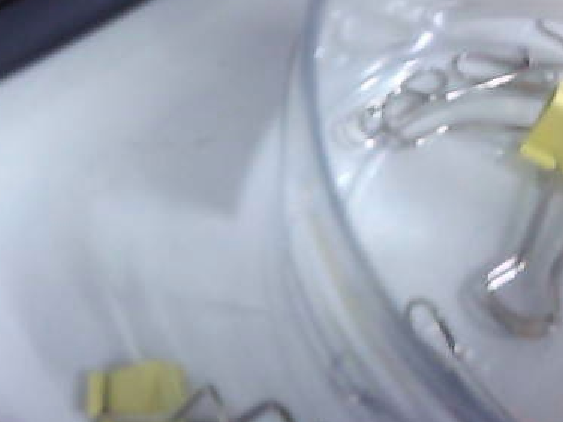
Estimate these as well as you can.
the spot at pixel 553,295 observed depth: 14 centimetres.
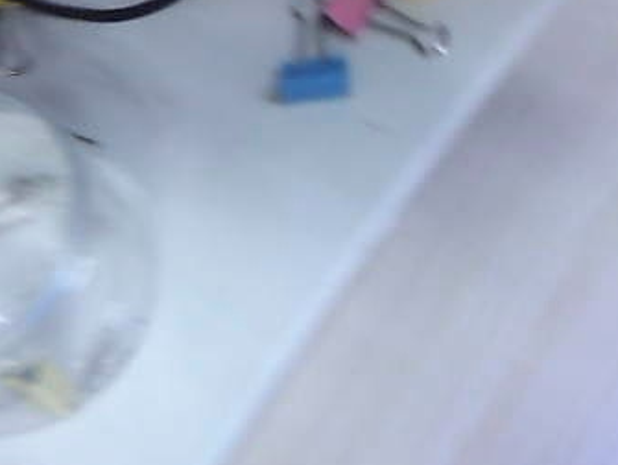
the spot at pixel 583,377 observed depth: 32 centimetres.
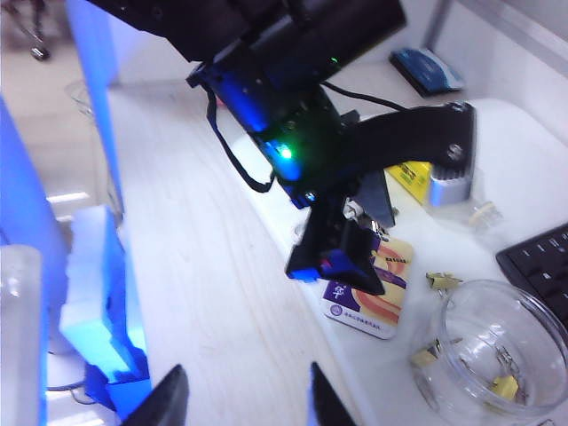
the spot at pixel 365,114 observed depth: 67 centimetres.
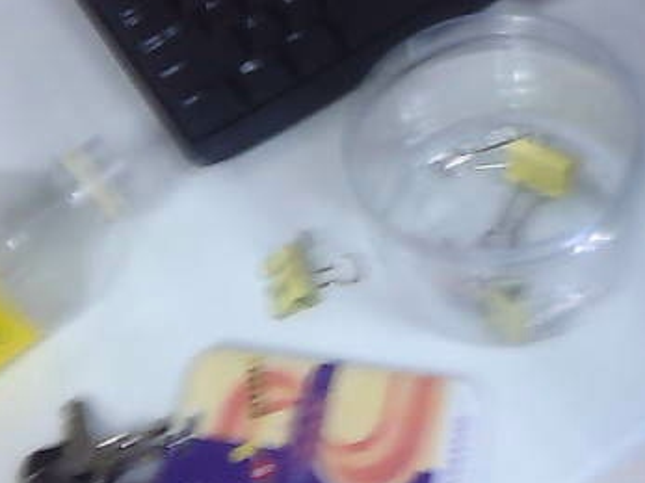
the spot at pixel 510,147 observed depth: 34 centimetres.
